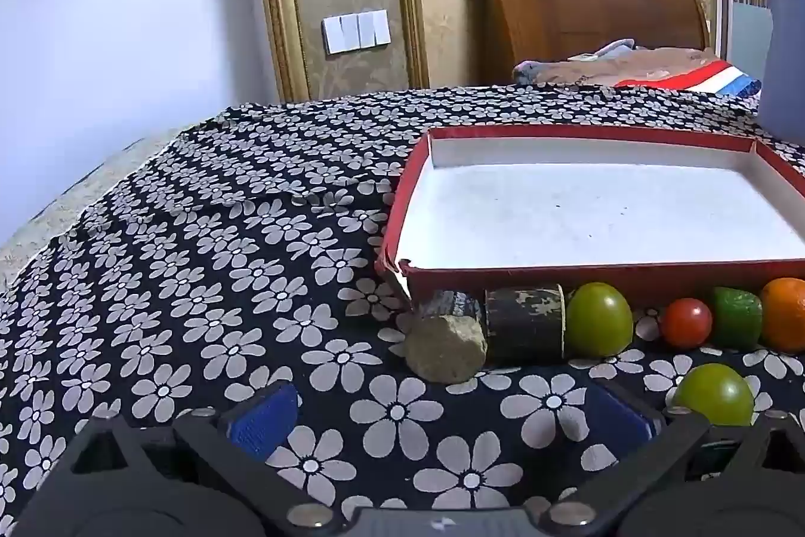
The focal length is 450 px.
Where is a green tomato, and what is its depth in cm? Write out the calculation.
Location: (597, 313)
Edges: (599, 282), (599, 357)
Size in the image = 357 − 282 = 75 px
Actual size ≈ 3.4 cm
Distance from the camera = focal length × actual size ÷ size in the image = 450 × 3.4 ÷ 75 = 20.4 cm
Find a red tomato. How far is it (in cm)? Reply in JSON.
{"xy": [686, 319], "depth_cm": 19.0}
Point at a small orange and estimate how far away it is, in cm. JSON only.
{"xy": [792, 306], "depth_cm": 17.4}
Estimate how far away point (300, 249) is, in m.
0.297
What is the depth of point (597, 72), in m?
1.124
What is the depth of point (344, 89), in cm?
100.8
